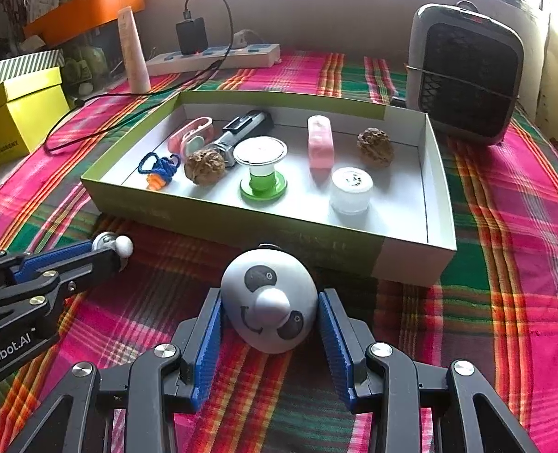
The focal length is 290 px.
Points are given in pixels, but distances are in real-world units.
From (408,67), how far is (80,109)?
49.4cm

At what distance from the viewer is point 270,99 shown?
9.37 inches

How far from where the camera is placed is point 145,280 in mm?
154

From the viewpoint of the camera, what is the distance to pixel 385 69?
0.390m

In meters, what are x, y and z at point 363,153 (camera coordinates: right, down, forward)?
(0.062, -0.054, 0.199)

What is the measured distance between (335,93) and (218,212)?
0.241 m

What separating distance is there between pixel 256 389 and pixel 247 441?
26 mm

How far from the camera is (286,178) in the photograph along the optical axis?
8.01 inches

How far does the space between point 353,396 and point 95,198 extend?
0.673 ft

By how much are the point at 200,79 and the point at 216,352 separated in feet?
1.335

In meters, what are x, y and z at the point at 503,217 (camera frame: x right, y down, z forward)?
(0.175, -0.006, 0.171)

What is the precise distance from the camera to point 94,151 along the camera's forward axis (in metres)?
0.267

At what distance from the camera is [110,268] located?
0.138 metres

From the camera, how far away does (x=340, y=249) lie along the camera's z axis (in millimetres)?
137

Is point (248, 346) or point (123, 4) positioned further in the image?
point (123, 4)

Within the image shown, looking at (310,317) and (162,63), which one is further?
(162,63)

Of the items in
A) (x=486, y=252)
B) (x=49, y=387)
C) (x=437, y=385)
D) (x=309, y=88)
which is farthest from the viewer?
(x=309, y=88)

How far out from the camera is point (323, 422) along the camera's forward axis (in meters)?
0.102

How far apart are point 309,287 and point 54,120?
1.654 ft

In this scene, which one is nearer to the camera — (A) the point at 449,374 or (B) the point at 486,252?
(A) the point at 449,374

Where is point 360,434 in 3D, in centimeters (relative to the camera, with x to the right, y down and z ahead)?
(3.6, 9.0, 9.6)

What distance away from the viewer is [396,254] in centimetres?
12.8

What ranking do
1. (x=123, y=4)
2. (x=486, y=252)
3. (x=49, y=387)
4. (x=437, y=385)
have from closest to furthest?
(x=437, y=385) < (x=49, y=387) < (x=486, y=252) < (x=123, y=4)
